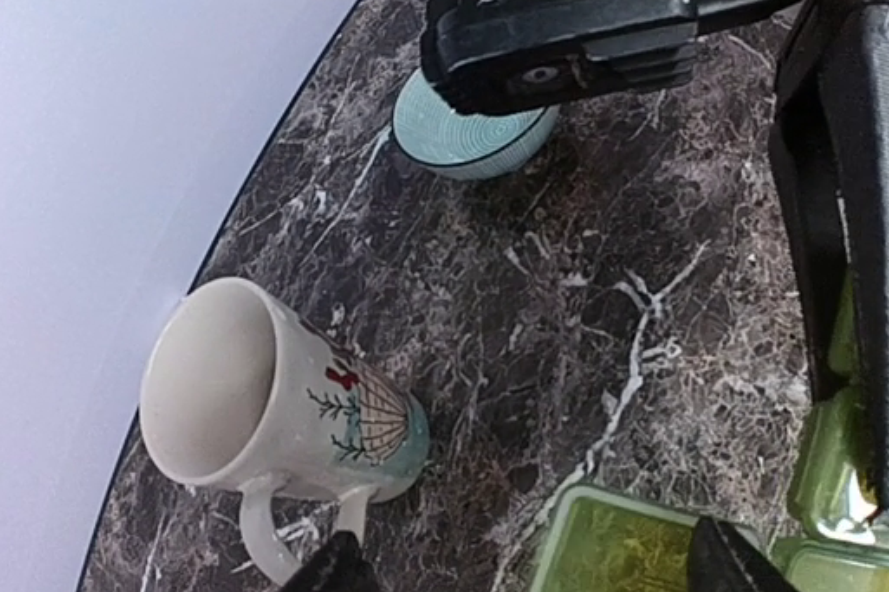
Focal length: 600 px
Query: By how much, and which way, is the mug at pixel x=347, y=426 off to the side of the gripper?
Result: 0.078 meters left
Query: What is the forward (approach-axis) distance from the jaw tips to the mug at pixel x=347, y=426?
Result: 0.128 meters
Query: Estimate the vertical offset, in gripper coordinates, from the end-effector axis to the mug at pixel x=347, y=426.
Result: 0.086 meters down
